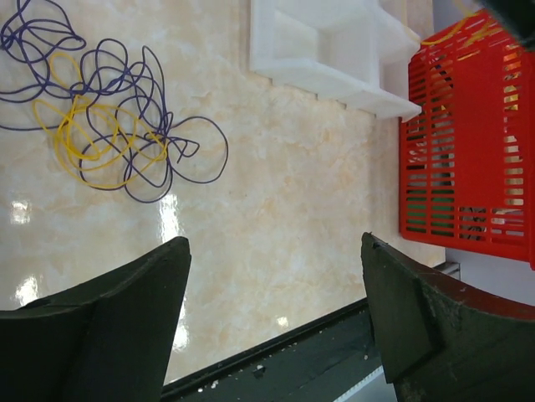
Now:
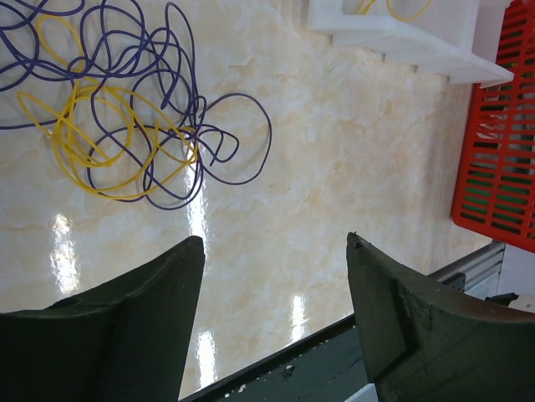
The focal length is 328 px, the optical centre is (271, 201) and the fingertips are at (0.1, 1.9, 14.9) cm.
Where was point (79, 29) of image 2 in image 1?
[80, 65]
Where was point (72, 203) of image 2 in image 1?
[65, 192]
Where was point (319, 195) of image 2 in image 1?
[274, 203]
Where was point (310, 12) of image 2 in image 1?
[251, 59]
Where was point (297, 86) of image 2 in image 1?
[247, 114]
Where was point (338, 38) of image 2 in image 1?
[276, 80]
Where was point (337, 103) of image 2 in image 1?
[281, 129]
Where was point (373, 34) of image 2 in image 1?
[299, 73]
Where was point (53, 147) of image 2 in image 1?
[54, 147]
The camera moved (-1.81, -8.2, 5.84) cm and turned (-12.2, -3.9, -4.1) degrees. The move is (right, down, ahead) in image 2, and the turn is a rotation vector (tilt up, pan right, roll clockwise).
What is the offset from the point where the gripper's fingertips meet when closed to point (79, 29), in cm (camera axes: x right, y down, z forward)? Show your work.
Match in image 1: (80, 65)
Lens distortion: small
Corrected for the turn = (80, 65) rotated by (12.2, 3.9, 4.1) degrees = (101, -33)
Disparity in y = -33 - 29 = -62 px
Pixels from centre = -33 - 201 = -234 px
Depth = (focal length * move down - pixels from centre * move ahead) / disparity = (328 * (-8.2) - (-234) * 5.84) / (-62) = (-2689.6 - (-1366.56)) / (-62) = -1323.04 / (-62) = 21.3 cm
Right of the camera ~ -12.7 cm
Down from the camera ~ -11.3 cm
Offset = (right, down, depth) - fingertips = (-12.7, -11.3, 21.3) - (0.1, 1.9, 14.9) = (-12.8, -13.2, 6.4) cm
Between the fingers? no
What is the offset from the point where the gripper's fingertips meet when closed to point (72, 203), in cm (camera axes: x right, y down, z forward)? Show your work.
Match in image 1: (65, 192)
Lens distortion: small
Corrected for the turn = (65, 192) rotated by (12.2, 3.9, 4.1) degrees = (92, 108)
Disparity in y = 108 - 203 = -95 px
Pixels from centre = 108 - 201 = -93 px
Depth = (focal length * move down - pixels from centre * move ahead) / disparity = (328 * (-8.2) - (-93) * 5.84) / (-95) = (-2689.6 - (-543.12)) / (-95) = -2146.48 / (-95) = 22.6 cm
Right of the camera ~ -13.9 cm
Down from the camera ~ 0.1 cm
Offset = (right, down, depth) - fingertips = (-13.9, 0.1, 22.6) - (0.1, 1.9, 14.9) = (-14.0, -1.8, 7.7) cm
Between the fingers? no
